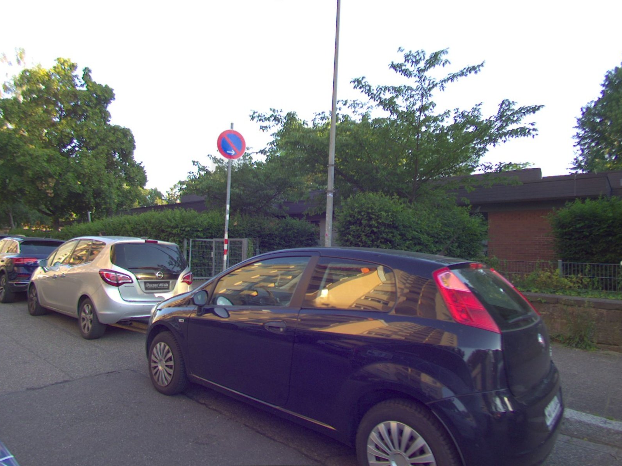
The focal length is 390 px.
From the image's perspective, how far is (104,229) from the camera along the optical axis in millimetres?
17367

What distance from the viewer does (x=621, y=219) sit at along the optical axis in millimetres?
11716

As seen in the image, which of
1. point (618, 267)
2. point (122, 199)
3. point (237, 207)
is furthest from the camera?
point (122, 199)

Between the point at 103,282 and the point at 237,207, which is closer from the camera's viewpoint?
the point at 103,282

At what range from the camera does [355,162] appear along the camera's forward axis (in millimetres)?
12028

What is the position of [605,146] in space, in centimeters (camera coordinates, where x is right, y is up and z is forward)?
(3359, 965, 4720)

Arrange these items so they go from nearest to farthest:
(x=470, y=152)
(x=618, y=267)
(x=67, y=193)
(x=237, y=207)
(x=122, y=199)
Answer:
(x=470, y=152) → (x=618, y=267) → (x=237, y=207) → (x=67, y=193) → (x=122, y=199)

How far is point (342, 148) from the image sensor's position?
9979 mm

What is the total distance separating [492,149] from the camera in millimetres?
10375

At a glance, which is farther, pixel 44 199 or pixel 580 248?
pixel 44 199

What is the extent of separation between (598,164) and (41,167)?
1792 inches

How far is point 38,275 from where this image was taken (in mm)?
7064

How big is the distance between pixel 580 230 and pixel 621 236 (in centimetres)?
93

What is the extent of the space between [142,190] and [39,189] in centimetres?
702

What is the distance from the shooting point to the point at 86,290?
5.60m

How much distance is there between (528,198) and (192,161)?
13573 mm

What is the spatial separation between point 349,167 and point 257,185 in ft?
18.4

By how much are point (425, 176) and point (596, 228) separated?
211 inches

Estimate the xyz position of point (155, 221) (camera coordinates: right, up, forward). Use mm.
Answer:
(-5881, 422, 14273)

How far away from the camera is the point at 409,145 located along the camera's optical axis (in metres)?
11.1

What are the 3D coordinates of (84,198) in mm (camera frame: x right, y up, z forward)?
(-13206, 1946, 21702)

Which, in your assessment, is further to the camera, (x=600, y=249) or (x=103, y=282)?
(x=600, y=249)

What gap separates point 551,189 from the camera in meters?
14.5
